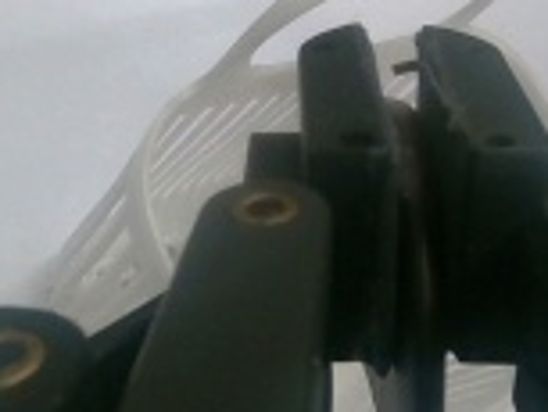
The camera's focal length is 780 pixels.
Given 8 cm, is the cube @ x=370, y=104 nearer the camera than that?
no cube in view
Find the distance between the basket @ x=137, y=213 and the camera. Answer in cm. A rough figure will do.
16
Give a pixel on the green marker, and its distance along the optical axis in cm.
not found
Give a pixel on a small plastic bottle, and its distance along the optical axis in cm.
not in this picture
